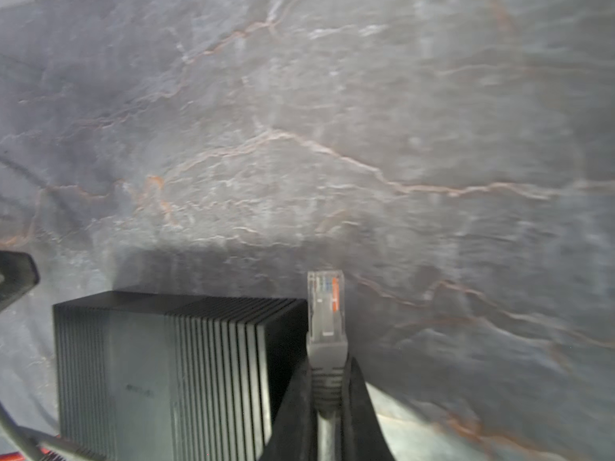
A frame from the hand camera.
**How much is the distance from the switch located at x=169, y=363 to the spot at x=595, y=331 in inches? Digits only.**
5.4

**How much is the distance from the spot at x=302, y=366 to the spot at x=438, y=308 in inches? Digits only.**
1.9

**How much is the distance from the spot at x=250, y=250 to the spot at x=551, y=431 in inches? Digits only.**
4.6

